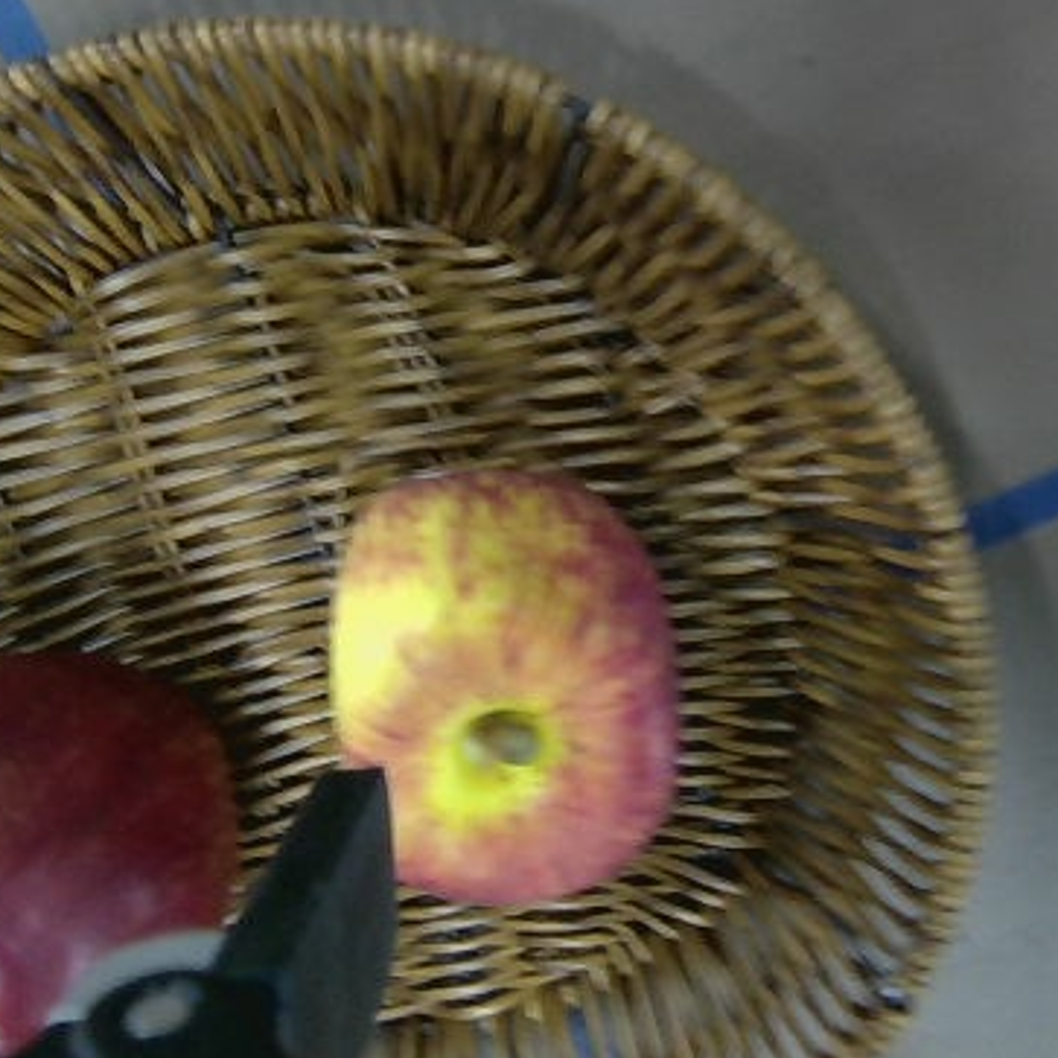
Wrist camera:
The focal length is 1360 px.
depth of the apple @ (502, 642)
It's about 23.7 cm away.
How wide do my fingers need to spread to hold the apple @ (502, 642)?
6.1 cm
